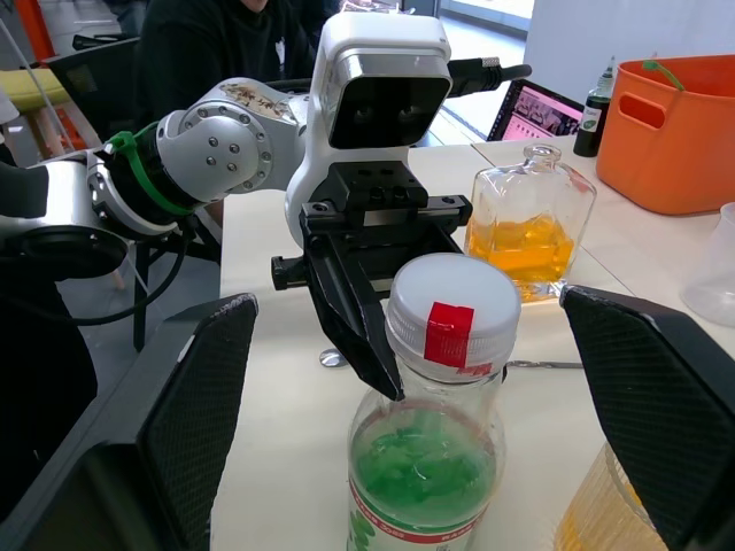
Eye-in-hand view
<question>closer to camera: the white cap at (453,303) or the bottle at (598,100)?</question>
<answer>the white cap</answer>
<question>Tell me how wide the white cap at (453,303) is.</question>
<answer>around 0.032 m</answer>
